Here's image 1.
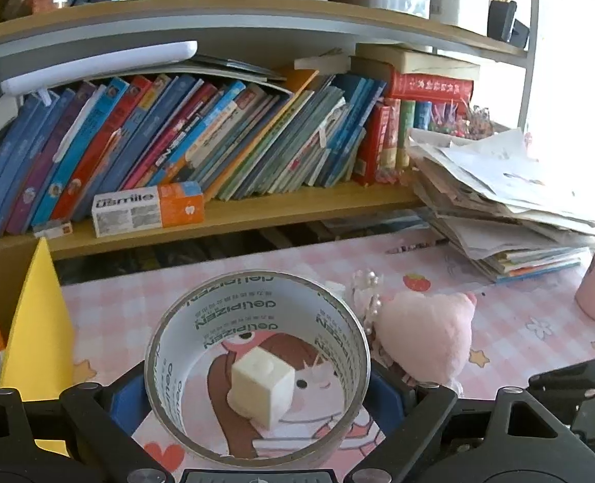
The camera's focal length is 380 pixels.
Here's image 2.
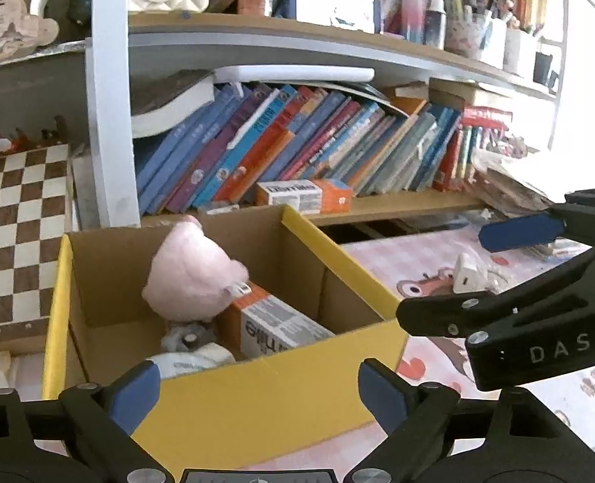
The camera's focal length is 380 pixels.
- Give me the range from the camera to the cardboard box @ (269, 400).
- 0.223 m
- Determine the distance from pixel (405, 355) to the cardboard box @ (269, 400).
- 0.214 m
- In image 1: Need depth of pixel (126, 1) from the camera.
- 0.320 m
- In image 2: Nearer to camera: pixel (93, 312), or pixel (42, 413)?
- pixel (42, 413)
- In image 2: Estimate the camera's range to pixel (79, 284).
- 0.341 m
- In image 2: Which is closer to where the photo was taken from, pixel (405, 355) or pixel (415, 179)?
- pixel (405, 355)
